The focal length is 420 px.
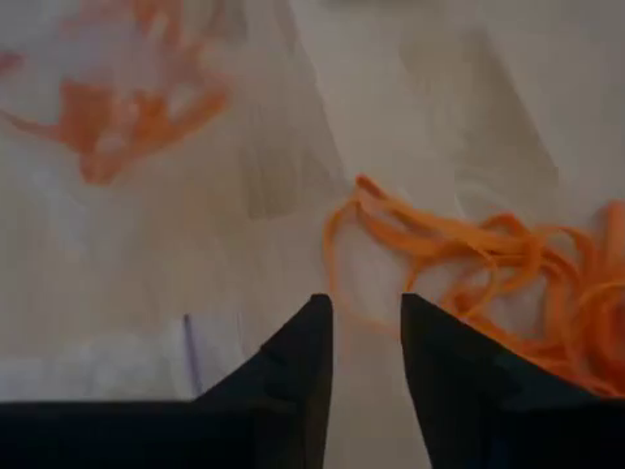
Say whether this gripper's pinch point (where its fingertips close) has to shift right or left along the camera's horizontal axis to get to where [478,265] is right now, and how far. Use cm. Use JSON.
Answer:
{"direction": "right", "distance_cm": 5.0}

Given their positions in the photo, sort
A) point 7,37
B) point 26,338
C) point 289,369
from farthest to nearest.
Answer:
point 7,37, point 26,338, point 289,369

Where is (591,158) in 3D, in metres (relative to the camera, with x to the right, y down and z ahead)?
(0.119, -0.033, 0.173)

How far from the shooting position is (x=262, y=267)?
16.9 centimetres

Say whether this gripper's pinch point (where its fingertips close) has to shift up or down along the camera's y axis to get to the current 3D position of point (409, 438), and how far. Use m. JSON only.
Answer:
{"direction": "down", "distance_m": 0.051}

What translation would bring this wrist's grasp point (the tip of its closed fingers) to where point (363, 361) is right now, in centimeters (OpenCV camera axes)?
(0.4, 2.7, 4.6)

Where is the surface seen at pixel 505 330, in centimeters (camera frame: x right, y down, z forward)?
(7.2, 3.6, 15.2)

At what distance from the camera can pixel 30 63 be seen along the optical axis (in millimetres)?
212

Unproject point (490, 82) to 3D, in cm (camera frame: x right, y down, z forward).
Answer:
(8.1, -6.9, 18.9)

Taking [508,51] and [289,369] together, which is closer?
[289,369]

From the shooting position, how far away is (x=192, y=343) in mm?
162

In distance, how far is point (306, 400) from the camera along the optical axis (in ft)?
0.226

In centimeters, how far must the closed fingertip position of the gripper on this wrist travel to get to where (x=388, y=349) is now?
5.3

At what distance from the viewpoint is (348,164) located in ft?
0.594

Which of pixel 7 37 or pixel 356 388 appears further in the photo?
pixel 7 37

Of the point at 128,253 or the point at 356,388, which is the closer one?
the point at 356,388

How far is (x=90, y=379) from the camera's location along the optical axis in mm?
160

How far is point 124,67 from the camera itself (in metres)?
0.207

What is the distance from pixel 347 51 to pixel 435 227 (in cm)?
9.6

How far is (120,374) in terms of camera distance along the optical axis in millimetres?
160

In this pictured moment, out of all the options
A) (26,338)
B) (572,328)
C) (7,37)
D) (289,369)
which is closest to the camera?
(289,369)

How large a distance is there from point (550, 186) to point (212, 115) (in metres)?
0.150

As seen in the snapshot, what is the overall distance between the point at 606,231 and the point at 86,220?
0.701 ft

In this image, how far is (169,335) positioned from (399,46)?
0.164 metres

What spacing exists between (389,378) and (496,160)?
101mm

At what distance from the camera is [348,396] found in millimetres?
151
